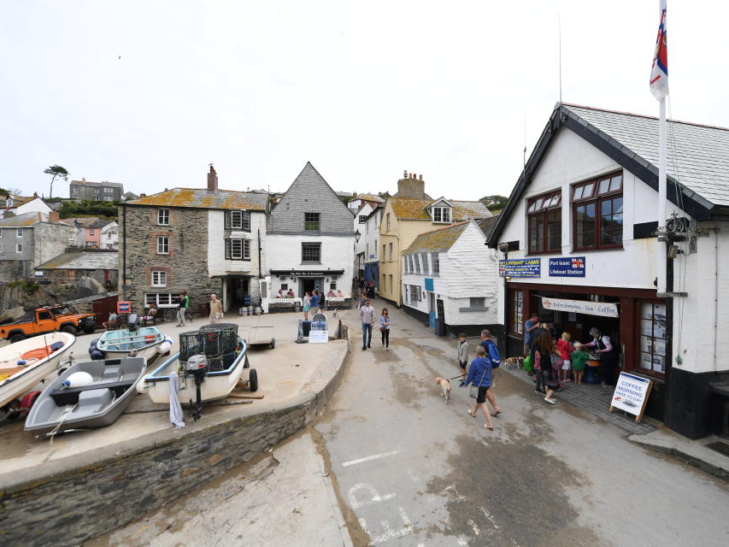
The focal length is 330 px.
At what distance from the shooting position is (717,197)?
6516mm

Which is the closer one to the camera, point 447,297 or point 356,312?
point 447,297

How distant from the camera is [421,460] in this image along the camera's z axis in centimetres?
632

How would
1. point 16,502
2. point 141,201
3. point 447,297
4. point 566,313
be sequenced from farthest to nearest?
point 141,201 → point 447,297 → point 566,313 → point 16,502

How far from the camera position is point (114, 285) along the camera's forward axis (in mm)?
33766

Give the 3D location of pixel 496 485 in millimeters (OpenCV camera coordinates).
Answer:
(2242, 3615, 5579)

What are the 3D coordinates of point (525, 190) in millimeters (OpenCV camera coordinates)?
(5734, -2978, 11694)

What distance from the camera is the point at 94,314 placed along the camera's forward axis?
66.2ft

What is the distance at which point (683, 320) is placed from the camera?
680 cm

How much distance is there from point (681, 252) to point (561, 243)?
3.40 metres

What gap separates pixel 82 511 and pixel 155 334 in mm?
7414

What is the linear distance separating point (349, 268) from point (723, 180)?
70.9 feet

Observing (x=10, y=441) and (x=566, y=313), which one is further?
(x=566, y=313)

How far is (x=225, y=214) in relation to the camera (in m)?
23.8

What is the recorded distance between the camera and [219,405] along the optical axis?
747cm

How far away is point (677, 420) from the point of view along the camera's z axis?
6.88m

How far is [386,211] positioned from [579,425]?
24450 millimetres

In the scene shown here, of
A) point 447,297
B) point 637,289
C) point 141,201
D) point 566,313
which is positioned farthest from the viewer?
point 141,201

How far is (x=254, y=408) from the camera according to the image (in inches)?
286

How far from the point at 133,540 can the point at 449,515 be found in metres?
4.99

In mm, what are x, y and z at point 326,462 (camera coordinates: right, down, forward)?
(-748, 3729, 6403)

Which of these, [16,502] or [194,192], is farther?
[194,192]

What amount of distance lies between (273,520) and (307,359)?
22.1ft
